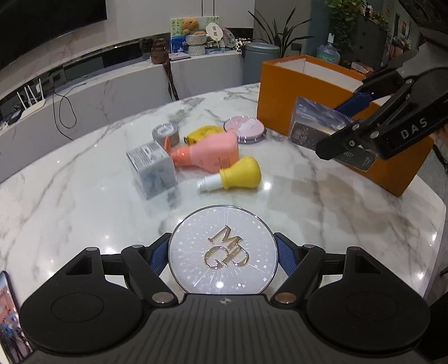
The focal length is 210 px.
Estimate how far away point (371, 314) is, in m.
0.040
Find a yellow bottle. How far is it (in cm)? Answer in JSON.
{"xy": [241, 175], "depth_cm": 23.9}
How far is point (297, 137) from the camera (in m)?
0.176
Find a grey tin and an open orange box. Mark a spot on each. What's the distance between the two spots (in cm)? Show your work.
Grey tin: pixel (165, 133), depth ≈ 28.9 cm
Open orange box: pixel (283, 92), depth ≈ 29.8 cm
Gap across the image ≈ 19.2 cm
Depth gap = 29.8 - 28.9 = 0.9 cm
Distance = √(gap across the image² + depth gap²) = √(19.2² + 0.9²) = 19.2 cm
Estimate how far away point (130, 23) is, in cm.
95.6
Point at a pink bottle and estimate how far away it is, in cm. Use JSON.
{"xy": [213, 153], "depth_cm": 25.2}
